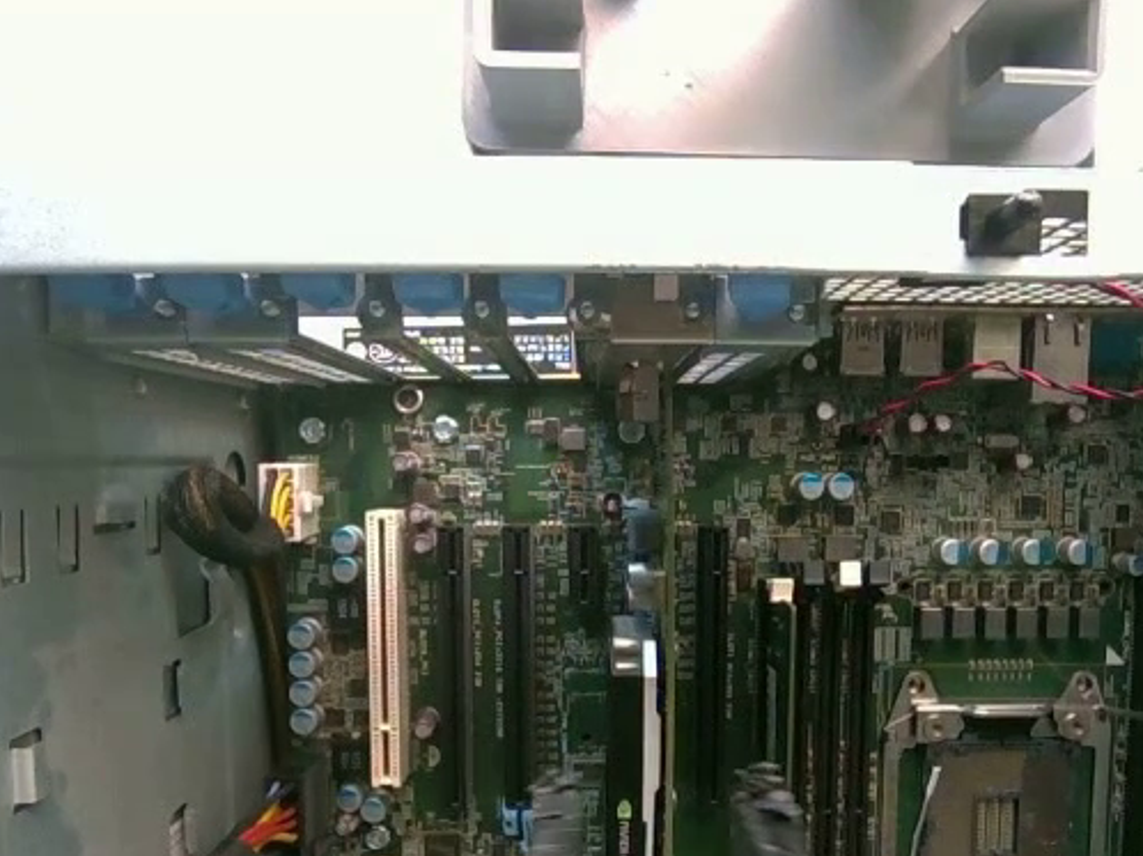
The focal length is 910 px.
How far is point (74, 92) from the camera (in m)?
0.286
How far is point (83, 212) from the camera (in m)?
0.133
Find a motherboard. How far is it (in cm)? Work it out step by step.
Location: (832, 574)
Opposite edges: (317, 754), (1135, 636)
Apparent span = sqrt((1135 - 317)**2 + (754 - 636)**2) = 826 px
True span ~ 26.9 cm
Depth = focal length * true span / apparent span = 910 * 26.9 / 826 = 29.6 cm
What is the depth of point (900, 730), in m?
0.294
